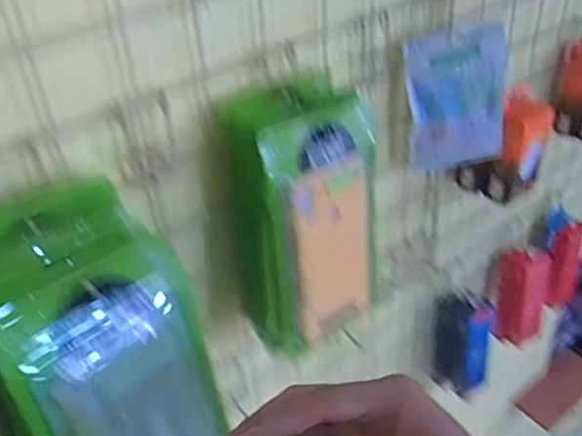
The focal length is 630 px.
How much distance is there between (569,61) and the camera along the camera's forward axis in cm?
81.4

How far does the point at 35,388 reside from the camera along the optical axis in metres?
0.338

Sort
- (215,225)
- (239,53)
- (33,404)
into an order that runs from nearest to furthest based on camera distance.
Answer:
1. (33,404)
2. (239,53)
3. (215,225)

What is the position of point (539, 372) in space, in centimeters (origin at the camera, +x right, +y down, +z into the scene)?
(56.2, 34.9, 140.5)

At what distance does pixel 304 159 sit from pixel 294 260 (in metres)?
0.084

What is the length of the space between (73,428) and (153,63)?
23.9 cm

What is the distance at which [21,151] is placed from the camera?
1.331 feet

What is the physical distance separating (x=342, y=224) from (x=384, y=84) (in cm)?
15.9

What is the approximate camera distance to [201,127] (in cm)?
49.0

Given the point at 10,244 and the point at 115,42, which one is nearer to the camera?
the point at 10,244

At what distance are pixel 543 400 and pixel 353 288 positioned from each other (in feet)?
3.589

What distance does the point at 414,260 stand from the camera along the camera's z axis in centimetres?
77.1

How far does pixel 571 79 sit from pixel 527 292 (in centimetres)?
32.6

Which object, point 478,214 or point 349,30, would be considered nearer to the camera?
point 349,30

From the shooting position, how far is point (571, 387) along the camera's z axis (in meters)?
1.432

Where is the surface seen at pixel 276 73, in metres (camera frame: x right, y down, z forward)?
(-0.011, -0.119, 0.522)

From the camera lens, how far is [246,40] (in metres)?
0.486

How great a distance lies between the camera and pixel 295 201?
490 millimetres

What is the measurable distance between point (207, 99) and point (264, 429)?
257 millimetres

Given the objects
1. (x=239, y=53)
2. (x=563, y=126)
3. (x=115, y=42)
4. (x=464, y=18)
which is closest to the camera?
(x=115, y=42)

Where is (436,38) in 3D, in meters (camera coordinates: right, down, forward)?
(0.140, -0.172, 0.604)

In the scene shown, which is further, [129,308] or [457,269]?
[457,269]

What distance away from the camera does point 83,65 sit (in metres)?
0.415
